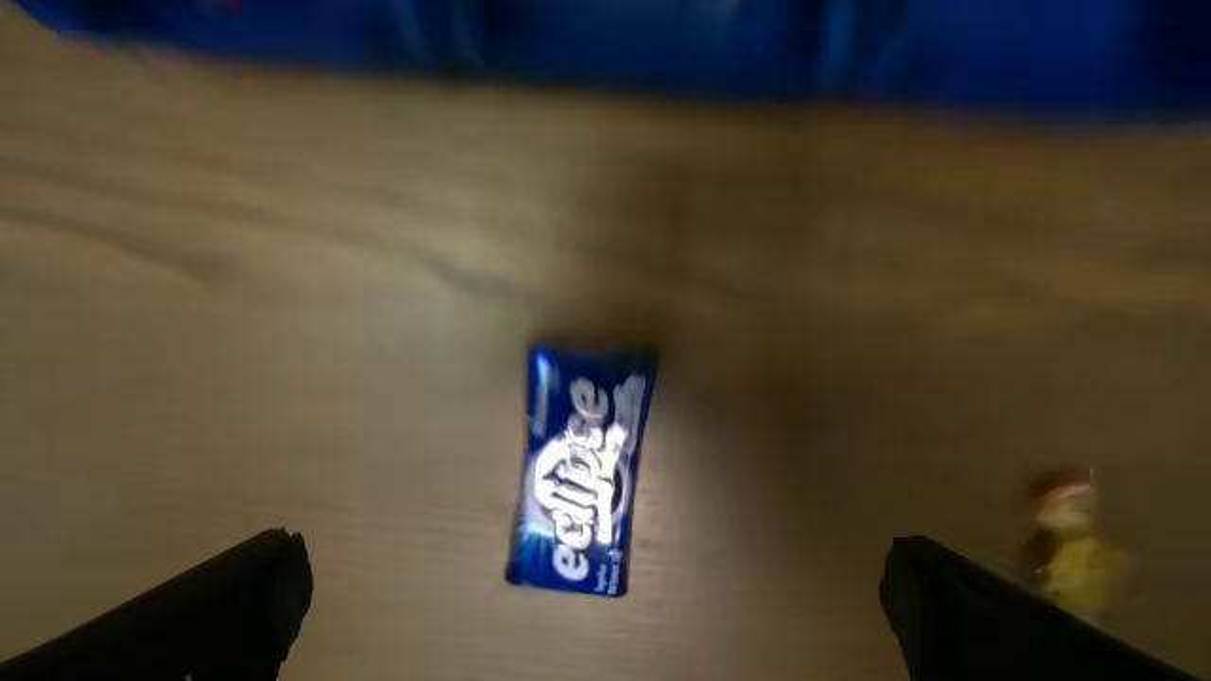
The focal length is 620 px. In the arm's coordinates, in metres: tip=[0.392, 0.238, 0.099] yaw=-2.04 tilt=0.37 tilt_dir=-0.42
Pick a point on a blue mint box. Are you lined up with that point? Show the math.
Blue mint box: pixel (591, 386)
Going straight down, the gripper lands at: (610, 413)
Gap right in the image ≈ -0.006 m
Gap up in the image ≈ 0.008 m
Image right, in the arm's axes = (cos(yaw), sin(yaw)) = (cos(-2.04), sin(-2.04)) = (-0.452, -0.892)
Image up, in the arm's axes = (-sin(yaw), cos(yaw)) = (0.892, -0.452)
Move = gap right × image right + gap up × image up = -0.006 × (-0.452, -0.892) + 0.008 × (0.892, -0.452) = (0.010, 0.002) m
Goal = tip + move = (0.392, 0.238) + (0.010, 0.002) = (0.402, 0.240) m
Distance to move = √(0.010² + 0.002²) = 0.010 m
Lined up (within 0.02 m)? 0.010 < 0.02, so yes
